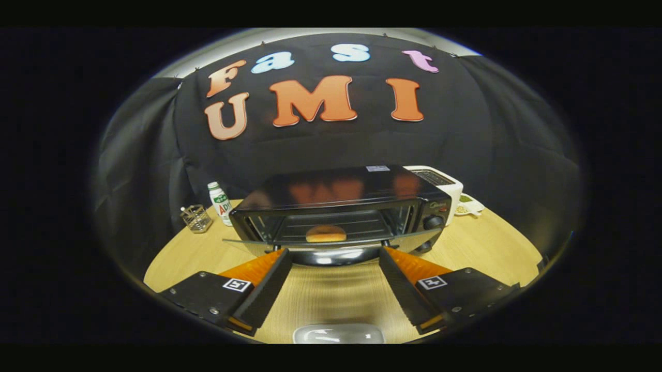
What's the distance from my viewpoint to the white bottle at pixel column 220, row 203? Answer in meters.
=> roughly 0.468 meters
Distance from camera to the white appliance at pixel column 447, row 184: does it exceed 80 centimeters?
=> no
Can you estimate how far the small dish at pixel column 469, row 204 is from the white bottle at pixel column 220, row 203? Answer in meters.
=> roughly 0.878 meters
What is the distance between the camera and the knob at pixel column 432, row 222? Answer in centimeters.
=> roughly 23.2 centimeters
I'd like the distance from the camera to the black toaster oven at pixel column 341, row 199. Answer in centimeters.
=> roughly 24.7 centimeters
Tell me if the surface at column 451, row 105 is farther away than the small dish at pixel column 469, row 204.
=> yes
